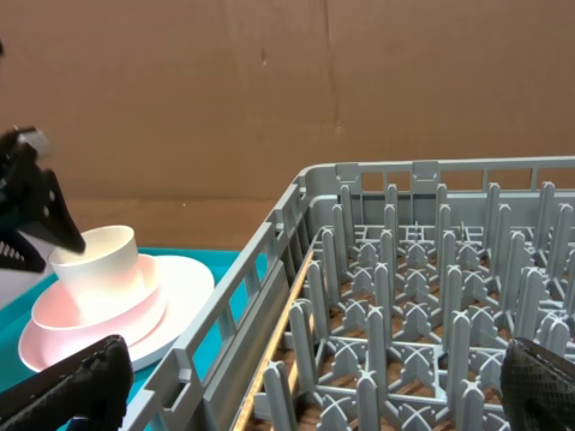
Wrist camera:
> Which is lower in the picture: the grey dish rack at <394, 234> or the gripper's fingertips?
the gripper's fingertips
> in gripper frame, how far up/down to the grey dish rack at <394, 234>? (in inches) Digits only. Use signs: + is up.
-5
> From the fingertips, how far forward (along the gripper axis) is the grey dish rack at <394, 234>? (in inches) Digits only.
13
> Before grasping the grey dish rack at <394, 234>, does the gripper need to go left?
no
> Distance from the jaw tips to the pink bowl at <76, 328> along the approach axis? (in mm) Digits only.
179
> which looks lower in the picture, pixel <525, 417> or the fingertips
pixel <525, 417>
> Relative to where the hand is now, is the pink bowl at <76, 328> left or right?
left
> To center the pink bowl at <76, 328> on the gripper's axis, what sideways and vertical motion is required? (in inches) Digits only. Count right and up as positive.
-8, -6
